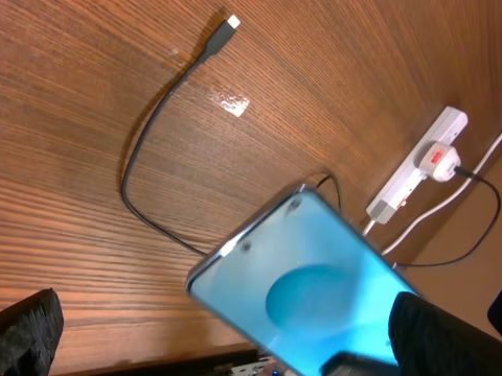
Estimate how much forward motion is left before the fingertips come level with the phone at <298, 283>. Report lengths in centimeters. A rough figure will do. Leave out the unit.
4
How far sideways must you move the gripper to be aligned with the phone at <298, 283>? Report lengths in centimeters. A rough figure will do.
right by 3
